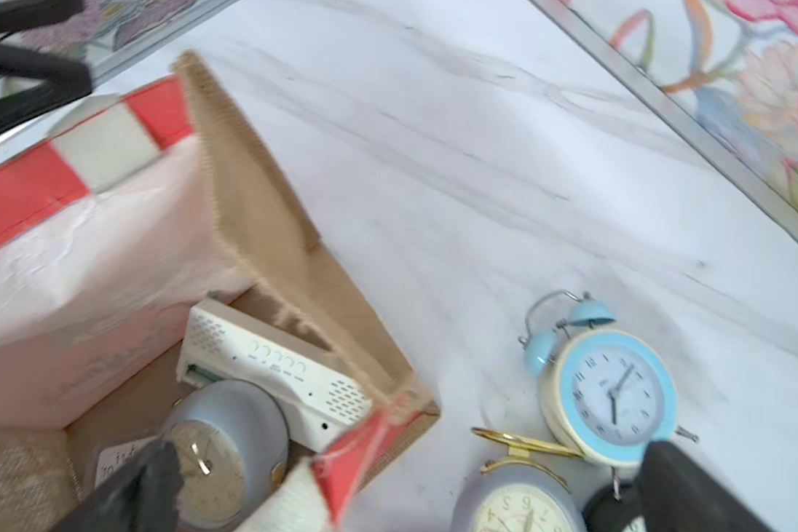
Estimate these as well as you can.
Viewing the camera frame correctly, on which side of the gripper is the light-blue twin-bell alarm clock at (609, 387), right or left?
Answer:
Right
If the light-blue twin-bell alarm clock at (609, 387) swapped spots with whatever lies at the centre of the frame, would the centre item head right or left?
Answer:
Right
